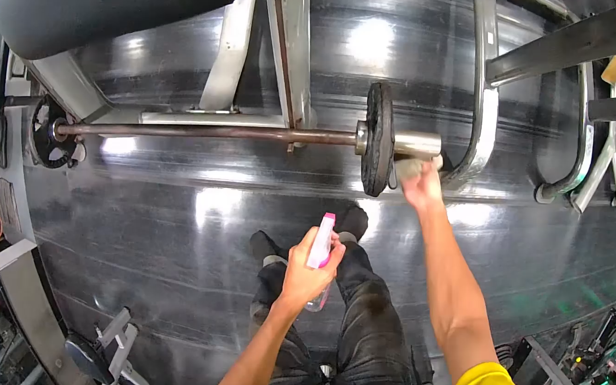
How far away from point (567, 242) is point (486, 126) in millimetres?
1018

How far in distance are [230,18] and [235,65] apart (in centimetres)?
21.2

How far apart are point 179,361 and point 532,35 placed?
102.61 inches

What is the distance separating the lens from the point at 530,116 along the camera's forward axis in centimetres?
96.2

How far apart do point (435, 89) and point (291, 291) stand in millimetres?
936

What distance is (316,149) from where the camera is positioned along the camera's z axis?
3.650 feet

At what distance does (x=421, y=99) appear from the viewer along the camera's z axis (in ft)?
3.238

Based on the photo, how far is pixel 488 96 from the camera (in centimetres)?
75.7

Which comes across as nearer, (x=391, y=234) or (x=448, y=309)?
(x=448, y=309)

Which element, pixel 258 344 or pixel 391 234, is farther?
pixel 391 234

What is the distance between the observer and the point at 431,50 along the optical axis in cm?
93.1

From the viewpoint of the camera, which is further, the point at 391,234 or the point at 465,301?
the point at 391,234

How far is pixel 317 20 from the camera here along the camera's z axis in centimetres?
93.5

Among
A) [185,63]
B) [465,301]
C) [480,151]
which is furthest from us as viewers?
[185,63]

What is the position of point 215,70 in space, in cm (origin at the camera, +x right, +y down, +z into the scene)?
(-33.3, -41.7, 89.3)

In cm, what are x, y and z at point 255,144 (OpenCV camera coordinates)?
(-20.9, -18.8, 110.7)

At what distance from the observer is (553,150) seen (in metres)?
0.975

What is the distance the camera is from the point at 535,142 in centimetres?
99.0

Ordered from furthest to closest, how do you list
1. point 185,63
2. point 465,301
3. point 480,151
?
point 185,63 → point 480,151 → point 465,301

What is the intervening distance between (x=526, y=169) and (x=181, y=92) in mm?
1613

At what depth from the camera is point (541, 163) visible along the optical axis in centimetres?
100.9

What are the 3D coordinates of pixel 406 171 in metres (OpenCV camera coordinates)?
(0.205, -0.043, 0.565)

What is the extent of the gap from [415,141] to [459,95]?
2.138ft
